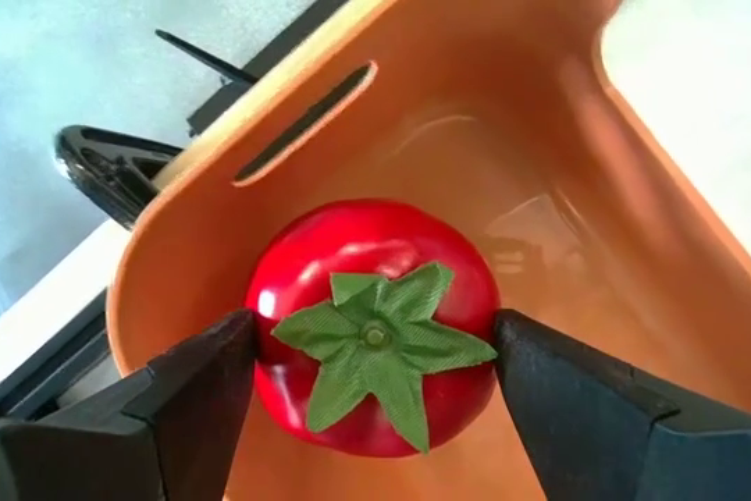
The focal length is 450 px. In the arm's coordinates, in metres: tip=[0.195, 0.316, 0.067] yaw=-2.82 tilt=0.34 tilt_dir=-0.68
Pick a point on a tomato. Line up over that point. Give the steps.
Tomato: pixel (373, 297)
Spot straight below the gripper: (379, 332)
Error right in the image ~ 0.001 m
Error up in the image ~ 0.012 m
Image right, in the arm's axes = (cos(yaw), sin(yaw)) = (cos(-2.82), sin(-2.82)) = (-0.949, -0.316)
Image up, in the arm's axes = (-sin(yaw), cos(yaw)) = (0.316, -0.949)
Move = error right * image right + error up * image up = 0.001 * (-0.949, -0.316) + 0.012 * (0.316, -0.949) = (0.003, -0.012) m
Target = tip + move = (0.195, 0.316) + (0.003, -0.012) = (0.198, 0.304) m
Distance to move = sqrt(0.003**2 + (-0.012)**2) = 0.012 m
Already lined up (within 0.02 m)? 0.012 < 0.02, so yes
